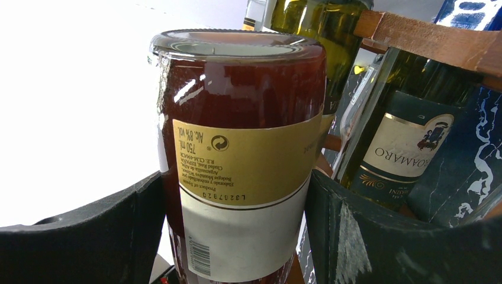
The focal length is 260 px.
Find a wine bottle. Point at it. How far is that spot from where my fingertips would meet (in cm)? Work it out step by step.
Where the fingertips would meet: at (237, 175), depth ~ 14.9 cm
Wine bottle: at (243, 78), depth ~ 7.6 cm
Forward = object depth - fingertip depth = 7.6 - 14.9 = -7.3 cm
Right of the fingertips ~ 0.5 cm
Down from the fingertips ~ -3.7 cm
Distance = sqrt(forward**2 + right**2 + down**2) = sqrt((-7.3)**2 + 0.5**2 + (-3.7)**2) = 8.2 cm
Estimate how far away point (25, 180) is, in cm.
61.6
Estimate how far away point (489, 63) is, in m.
0.08
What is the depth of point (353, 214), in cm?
8.2
